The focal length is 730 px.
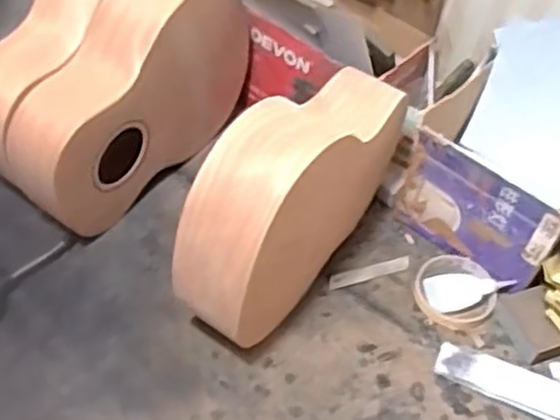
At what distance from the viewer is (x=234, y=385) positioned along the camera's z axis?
70.8 cm

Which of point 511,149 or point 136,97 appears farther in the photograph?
point 511,149

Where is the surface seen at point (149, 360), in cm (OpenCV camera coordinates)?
(-13.1, 15.1, 71.7)

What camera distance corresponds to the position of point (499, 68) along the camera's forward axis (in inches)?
31.82

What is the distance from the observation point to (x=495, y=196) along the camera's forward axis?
0.729 meters

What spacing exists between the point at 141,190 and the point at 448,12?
39.3cm

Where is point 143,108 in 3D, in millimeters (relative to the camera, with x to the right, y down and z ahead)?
(-137, -101, 726)

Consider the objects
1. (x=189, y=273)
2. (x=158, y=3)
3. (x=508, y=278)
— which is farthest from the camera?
(x=508, y=278)

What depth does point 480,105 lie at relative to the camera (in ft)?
2.721

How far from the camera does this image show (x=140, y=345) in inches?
28.58

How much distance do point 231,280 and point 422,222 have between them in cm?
30.0

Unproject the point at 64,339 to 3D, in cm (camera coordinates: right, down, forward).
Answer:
(-21.5, 12.9, 71.4)

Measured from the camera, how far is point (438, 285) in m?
0.784

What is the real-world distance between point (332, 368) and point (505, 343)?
18.2 centimetres

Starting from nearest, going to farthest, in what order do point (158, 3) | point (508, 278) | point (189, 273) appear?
point (189, 273)
point (158, 3)
point (508, 278)

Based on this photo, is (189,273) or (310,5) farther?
(310,5)

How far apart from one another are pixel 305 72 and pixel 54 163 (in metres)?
0.308

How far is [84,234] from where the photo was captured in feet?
2.548

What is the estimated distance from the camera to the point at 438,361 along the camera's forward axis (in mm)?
736

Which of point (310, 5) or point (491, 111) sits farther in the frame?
point (491, 111)

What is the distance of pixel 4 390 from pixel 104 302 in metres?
0.142

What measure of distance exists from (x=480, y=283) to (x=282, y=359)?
0.226 meters

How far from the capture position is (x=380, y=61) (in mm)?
796
